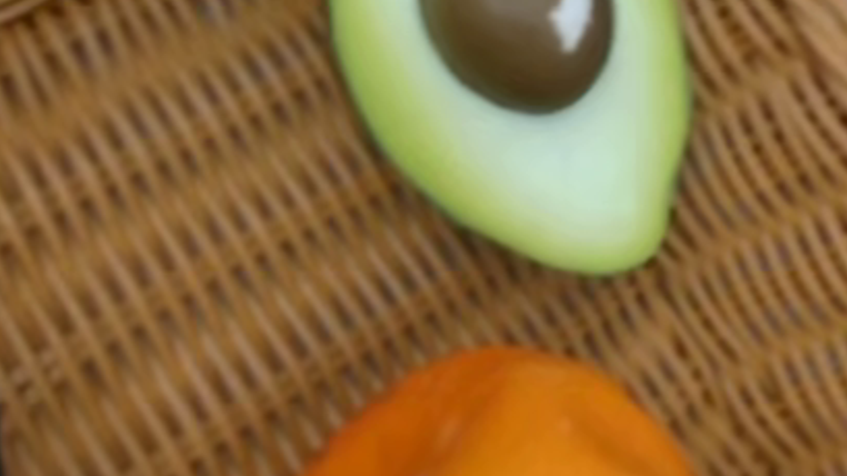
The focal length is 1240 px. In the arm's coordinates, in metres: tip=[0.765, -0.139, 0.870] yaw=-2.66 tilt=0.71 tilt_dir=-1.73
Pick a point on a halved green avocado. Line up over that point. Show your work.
Halved green avocado: at (514, 34)
Where the gripper would land: (194, 386)
Offset right in the image ≈ 0.037 m
Offset up in the image ≈ 0.056 m
Image right, in the arm's axes = (cos(yaw), sin(yaw)) = (cos(-2.66), sin(-2.66)) = (-0.886, -0.463)
Image up, in the arm's axes = (-sin(yaw), cos(yaw)) = (0.463, -0.886)
Move = offset right × image right + offset up × image up = 0.037 × (-0.886, -0.463) + 0.056 × (0.463, -0.886) = (-0.007, -0.067) m
Target = tip + move = (0.765, -0.139) + (-0.007, -0.067) = (0.758, -0.206) m
Length of the move = √((-0.007)² + (-0.067)²) = 0.067 m
Lined up to begin with (within 0.02 m)? 0.067 ≥ 0.02, so no
